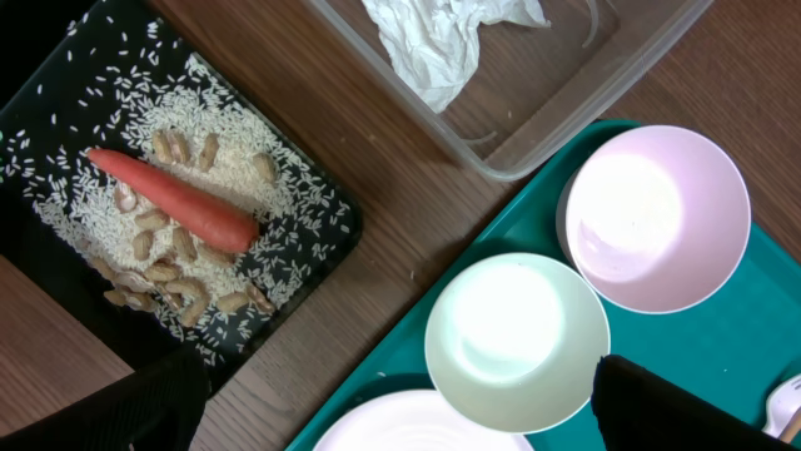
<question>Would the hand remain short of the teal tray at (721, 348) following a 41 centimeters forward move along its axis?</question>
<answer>nope</answer>
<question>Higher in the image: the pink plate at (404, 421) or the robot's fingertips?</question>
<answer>The robot's fingertips are higher in the image.</answer>
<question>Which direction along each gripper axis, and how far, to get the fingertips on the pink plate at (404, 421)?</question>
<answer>In the end effector's own frame, reaching the pink plate at (404, 421) takes a move of 0.3 centimeters right, 19.4 centimeters down and 13.9 centimeters forward.</answer>
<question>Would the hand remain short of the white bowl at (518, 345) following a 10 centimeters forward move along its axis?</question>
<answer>yep</answer>
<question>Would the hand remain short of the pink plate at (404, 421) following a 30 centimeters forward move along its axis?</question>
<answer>nope</answer>
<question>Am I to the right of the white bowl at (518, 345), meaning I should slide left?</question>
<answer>nope</answer>
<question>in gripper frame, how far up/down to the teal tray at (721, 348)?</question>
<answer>The up/down move of the end effector in its own frame that lines it up with the teal tray at (721, 348) is 14.7 centimeters down.</answer>
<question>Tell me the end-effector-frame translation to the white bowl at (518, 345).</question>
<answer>It's 8.6 centimeters right, 13.7 centimeters down and 15.8 centimeters forward in the gripper's frame.</answer>
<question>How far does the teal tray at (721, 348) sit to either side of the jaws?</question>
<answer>Around 24.5 centimeters right.</answer>
